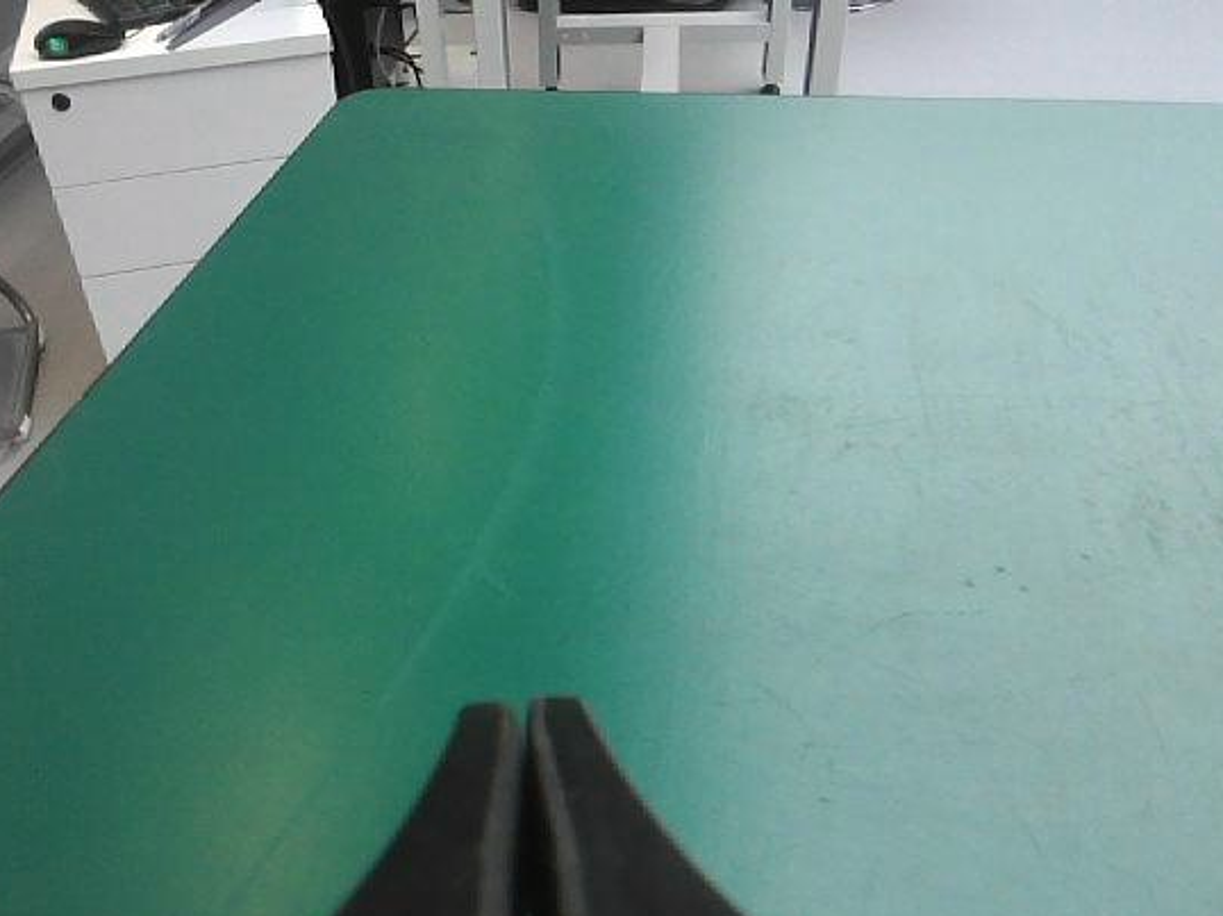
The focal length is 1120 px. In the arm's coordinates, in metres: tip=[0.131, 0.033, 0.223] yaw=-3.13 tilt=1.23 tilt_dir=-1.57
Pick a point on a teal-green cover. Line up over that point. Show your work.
Teal-green cover: pixel (885, 455)
Where the gripper would land: below the image
Offset right in the image ≈ 0.149 m
Offset up in the image ≈ 0.269 m
Image right, in the arm's axes = (cos(yaw), sin(yaw)) = (cos(-3.13), sin(-3.13)) = (-1.000, -0.012)
Image up, in the arm's axes = (-sin(yaw), cos(yaw)) = (0.012, -1.000)
Move = offset right × image right + offset up × image up = 0.149 × (-1.000, -0.012) + 0.269 × (0.012, -1.000) = (-0.146, -0.271) m
Goal = tip + move = (0.131, 0.033) + (-0.146, -0.271) = (-0.015, -0.238) m
Length of the move = √((-0.146)² + (-0.271)²) = 0.308 m
Lined up to begin with (within 0.02 m)? 0.308 ≥ 0.02, so no
